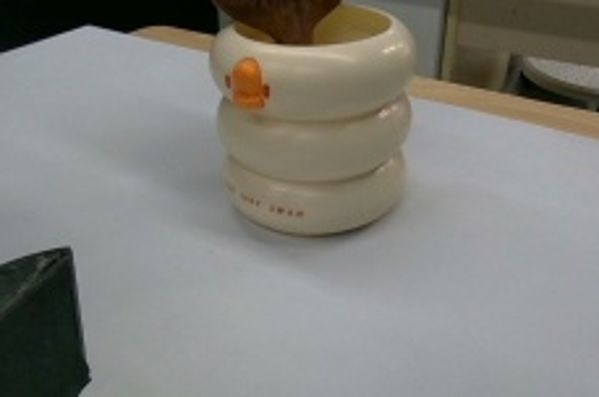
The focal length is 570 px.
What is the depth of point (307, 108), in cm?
25.4
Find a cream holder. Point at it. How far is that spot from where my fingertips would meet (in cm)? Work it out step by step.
Where the fingertips would meet: pixel (339, 265), depth ≈ 11.2 cm
Cream holder: pixel (312, 108), depth ≈ 25.4 cm
Ahead = object depth − fingertip depth = 25.4 − 11.2 = 14.2 cm
Right of the fingertips ≈ -0.1 cm
Down from the fingertips ≈ -6.2 cm
Distance = √(ahead² + right² + down²) = √(14.2² + (-0.1)² + (-6.2)²) = 15.5 cm
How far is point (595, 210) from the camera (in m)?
0.314
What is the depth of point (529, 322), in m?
0.246
